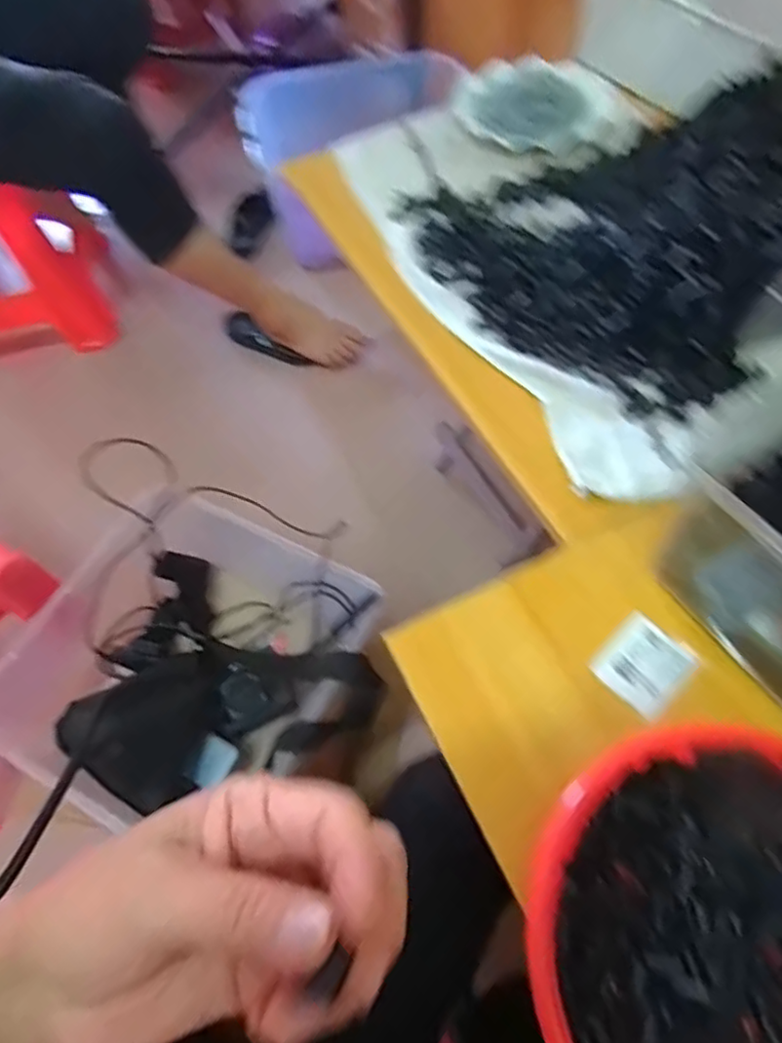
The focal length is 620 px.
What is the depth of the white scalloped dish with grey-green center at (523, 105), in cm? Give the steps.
Edge pixels: (450, 101), (615, 105)
True size ≈ 19.9 cm
Size in pixels = √((615 − 450)² + (105 − 101)²) = 165 px
Depth = focal length × true size / size in pixels = 620 × 19.9 / 165 = 74.8 cm
